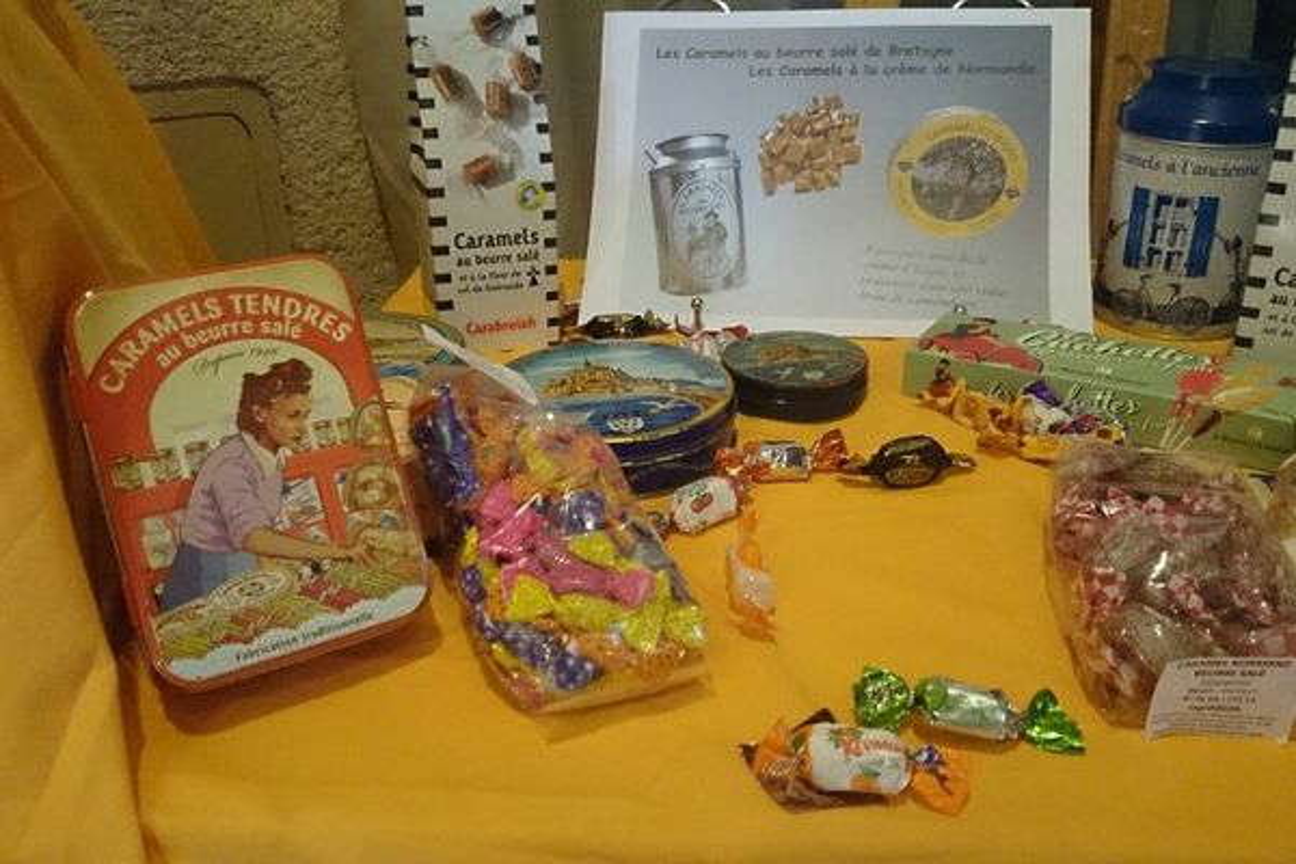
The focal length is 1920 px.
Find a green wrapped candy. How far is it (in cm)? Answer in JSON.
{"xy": [964, 711], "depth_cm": 77.1}
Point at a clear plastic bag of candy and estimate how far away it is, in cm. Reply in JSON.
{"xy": [554, 554], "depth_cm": 81.9}
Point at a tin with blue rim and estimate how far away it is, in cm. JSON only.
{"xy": [642, 405], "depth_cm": 95.0}
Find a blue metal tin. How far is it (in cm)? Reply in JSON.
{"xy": [1186, 197], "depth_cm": 101.9}
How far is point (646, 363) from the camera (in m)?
0.99
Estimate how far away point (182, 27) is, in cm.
120.4
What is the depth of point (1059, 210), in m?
1.08
